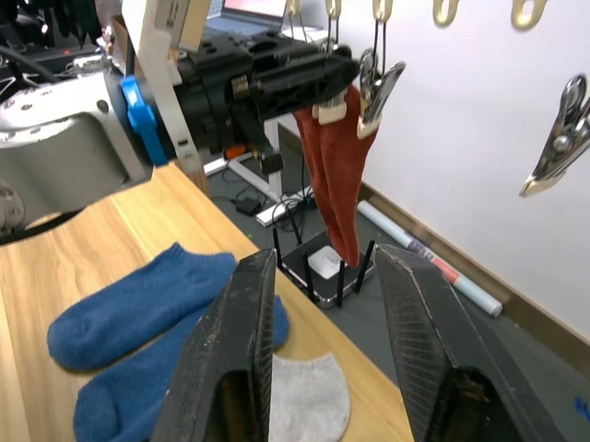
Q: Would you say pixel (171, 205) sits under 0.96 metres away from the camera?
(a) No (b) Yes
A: b
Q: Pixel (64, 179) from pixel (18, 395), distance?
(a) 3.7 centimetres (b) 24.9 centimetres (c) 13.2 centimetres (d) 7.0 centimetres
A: b
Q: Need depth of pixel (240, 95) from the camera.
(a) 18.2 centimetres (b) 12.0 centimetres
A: a
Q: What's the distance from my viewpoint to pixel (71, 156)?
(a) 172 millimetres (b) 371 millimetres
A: a
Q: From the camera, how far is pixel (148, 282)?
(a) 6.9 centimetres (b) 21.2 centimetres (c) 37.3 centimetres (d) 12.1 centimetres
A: c
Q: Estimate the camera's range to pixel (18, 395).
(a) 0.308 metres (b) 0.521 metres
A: a
